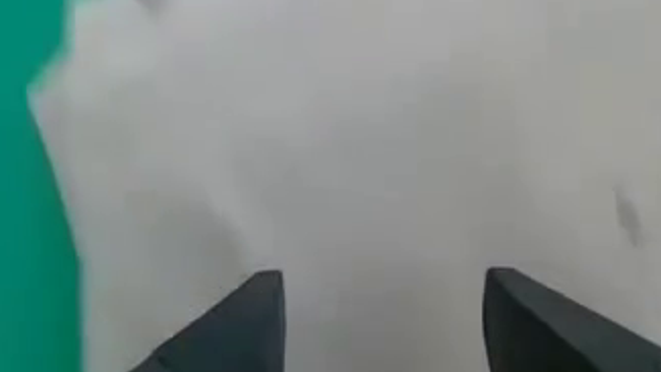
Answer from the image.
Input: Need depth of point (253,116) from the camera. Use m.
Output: 0.133
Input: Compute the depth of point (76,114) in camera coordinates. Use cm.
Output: 13.0
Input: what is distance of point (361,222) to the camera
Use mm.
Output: 131
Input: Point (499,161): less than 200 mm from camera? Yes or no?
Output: yes
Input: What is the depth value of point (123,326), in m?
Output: 0.128
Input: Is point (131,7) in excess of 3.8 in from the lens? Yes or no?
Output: yes
